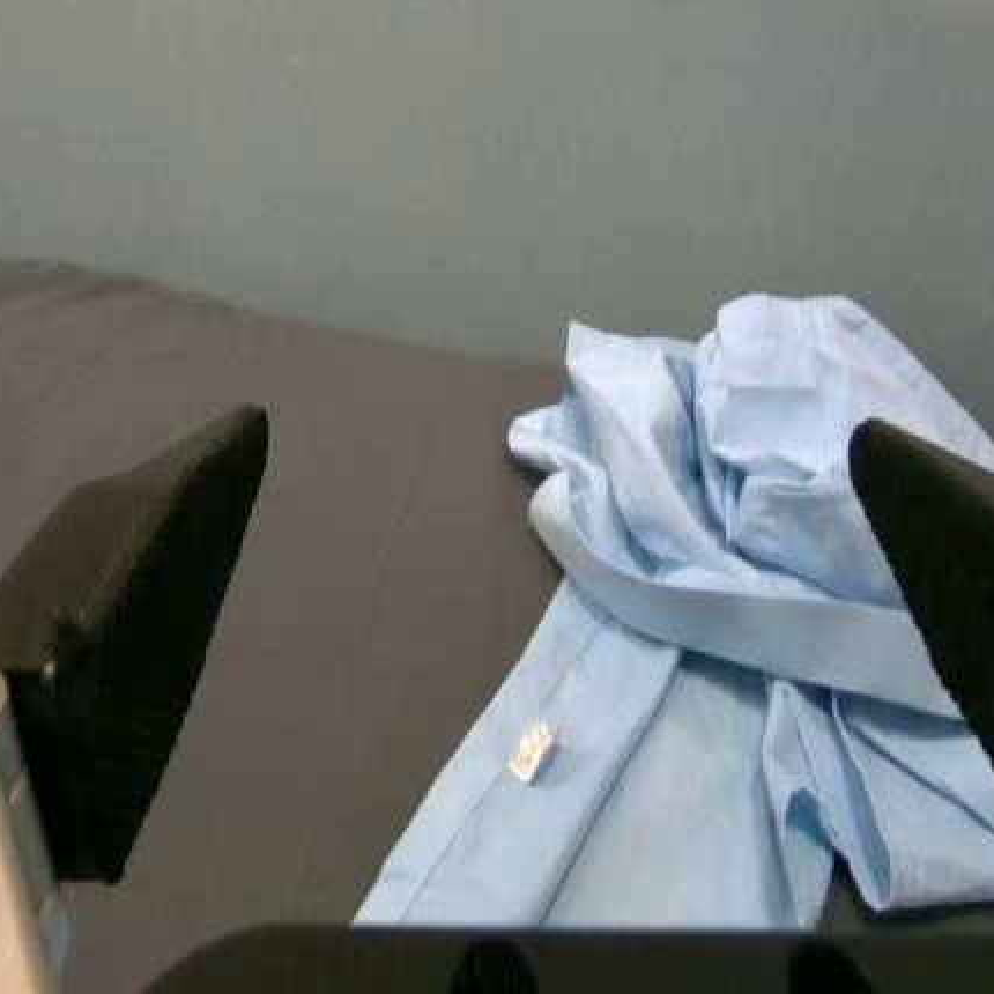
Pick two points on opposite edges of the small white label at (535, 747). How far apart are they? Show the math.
True span ≈ 2.9 cm
Edge pixels: (516, 777), (549, 727)
Apparent span = √((549 - 516)² + (777 - 727)²) = 60 px
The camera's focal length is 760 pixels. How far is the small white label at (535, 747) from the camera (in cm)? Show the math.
Depth = focal length · true span / apparent span = 760 · 2.9 / 60 = 36.7 cm
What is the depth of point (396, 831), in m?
0.341
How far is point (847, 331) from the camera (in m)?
0.531
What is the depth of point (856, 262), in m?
0.748
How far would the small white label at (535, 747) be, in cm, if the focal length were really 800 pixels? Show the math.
Depth = focal length · true span / apparent span = 800 · 2.9 / 60 = 38.7 cm
